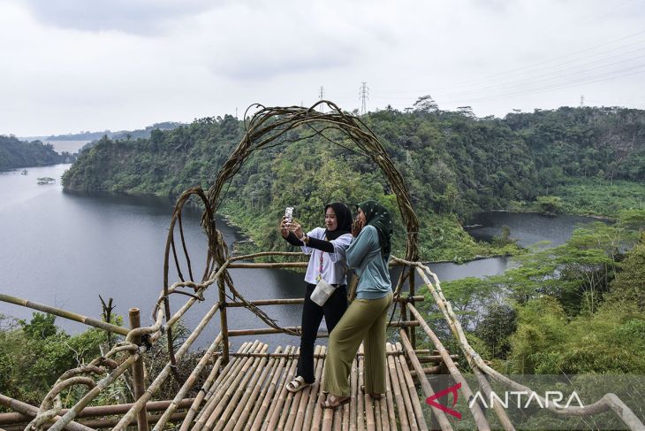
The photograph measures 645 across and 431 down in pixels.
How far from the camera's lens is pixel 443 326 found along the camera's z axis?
16109mm

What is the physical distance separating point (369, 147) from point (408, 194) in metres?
0.45

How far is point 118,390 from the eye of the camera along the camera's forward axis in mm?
6969

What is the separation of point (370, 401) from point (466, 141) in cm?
4520

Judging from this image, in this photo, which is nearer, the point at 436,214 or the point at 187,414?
the point at 187,414

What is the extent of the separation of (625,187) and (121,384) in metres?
47.0

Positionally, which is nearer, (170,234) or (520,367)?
(170,234)

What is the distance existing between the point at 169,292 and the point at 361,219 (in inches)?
40.5

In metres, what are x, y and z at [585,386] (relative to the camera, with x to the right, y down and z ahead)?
(4.70, 3.05, 7.83)

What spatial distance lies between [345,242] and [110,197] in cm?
5314

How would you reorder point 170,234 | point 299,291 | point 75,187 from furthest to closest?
point 75,187 > point 299,291 > point 170,234

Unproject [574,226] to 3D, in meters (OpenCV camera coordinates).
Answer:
(18.95, 0.80, 32.88)

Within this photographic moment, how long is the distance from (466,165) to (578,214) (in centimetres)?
1033

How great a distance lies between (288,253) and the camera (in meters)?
3.23

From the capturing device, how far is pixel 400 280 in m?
3.28

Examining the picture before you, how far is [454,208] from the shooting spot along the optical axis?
1346 inches

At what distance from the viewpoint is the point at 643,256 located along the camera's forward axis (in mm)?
14688

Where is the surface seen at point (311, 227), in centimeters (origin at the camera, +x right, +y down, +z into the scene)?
(-59, 62, 2356)

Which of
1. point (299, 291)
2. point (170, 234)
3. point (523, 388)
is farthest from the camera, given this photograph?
point (299, 291)

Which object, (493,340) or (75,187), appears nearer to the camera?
(493,340)

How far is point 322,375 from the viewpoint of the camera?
2.74 m

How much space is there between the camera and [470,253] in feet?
88.1

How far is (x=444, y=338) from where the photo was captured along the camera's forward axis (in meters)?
15.3
